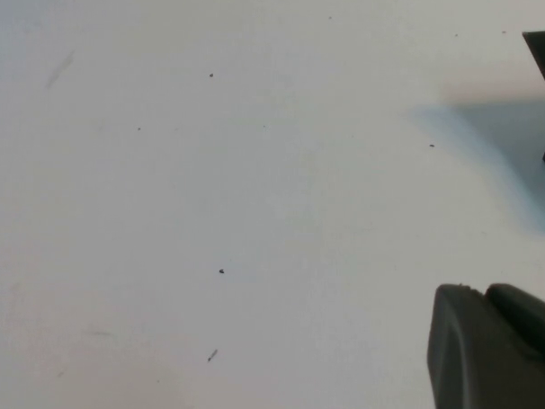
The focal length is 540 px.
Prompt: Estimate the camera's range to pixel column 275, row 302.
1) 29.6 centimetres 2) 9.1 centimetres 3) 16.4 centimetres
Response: 1)

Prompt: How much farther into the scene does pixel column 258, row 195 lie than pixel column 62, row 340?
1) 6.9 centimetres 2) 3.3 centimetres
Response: 1)

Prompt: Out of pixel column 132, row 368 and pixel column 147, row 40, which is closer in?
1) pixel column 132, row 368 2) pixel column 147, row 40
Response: 1)

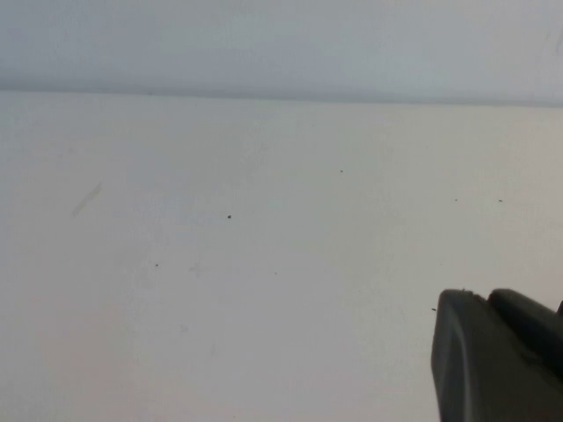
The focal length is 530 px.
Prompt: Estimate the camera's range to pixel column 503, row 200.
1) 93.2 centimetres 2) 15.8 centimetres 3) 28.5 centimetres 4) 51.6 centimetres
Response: 4)

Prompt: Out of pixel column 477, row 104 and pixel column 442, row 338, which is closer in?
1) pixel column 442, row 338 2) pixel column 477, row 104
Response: 1)

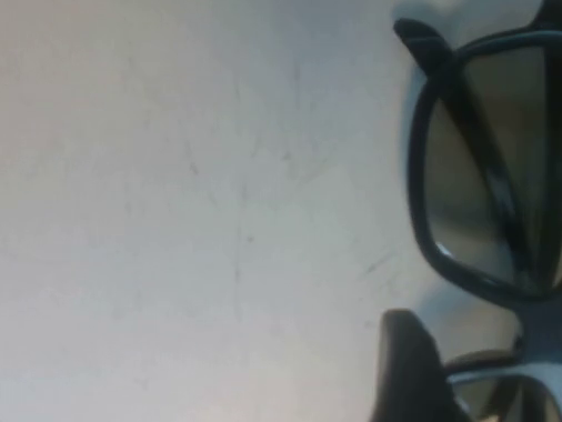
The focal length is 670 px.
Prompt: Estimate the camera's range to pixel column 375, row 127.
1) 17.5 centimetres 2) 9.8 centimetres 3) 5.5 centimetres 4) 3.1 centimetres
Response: 1)

